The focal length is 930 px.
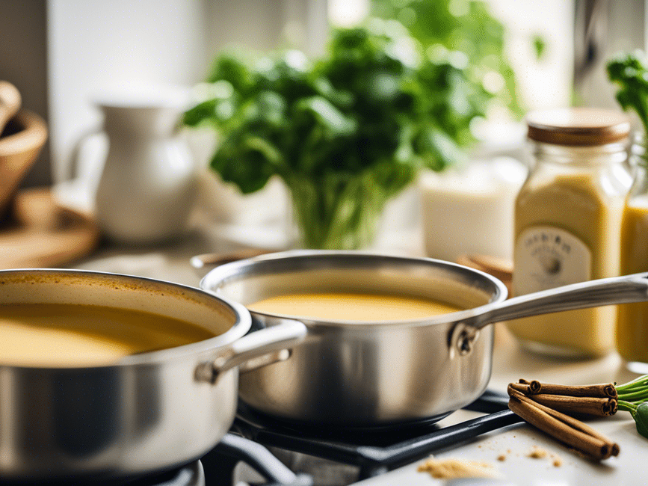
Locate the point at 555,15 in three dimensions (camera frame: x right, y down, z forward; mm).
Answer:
(513, -504, 2081)

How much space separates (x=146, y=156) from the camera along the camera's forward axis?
1638 mm

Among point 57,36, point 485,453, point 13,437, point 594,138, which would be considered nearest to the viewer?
point 13,437

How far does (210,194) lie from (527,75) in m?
0.81

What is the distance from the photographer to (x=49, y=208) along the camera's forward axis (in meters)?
1.73

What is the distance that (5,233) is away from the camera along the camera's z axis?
62.7 inches

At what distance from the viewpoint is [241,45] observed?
7.68 feet

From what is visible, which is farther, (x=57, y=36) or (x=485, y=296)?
(x=57, y=36)

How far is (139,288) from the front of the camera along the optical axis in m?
0.77

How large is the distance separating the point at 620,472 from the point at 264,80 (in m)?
0.96

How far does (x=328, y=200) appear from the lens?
1.59m

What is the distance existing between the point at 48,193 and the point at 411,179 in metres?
0.75

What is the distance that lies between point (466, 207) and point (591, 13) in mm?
531

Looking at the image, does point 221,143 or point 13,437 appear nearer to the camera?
point 13,437

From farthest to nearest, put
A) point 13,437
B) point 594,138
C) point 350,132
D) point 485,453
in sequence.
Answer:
point 350,132, point 594,138, point 485,453, point 13,437

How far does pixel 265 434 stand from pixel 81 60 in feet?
4.54

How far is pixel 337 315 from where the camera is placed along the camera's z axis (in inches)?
33.2

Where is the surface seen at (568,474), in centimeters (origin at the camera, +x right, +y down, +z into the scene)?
(18, 17, 70)

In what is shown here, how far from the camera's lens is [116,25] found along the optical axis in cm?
202

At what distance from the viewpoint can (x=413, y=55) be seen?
1555mm

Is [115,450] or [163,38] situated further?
[163,38]

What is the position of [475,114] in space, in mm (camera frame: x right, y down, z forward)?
(250, -212, 1543)

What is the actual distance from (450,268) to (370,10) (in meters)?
1.40
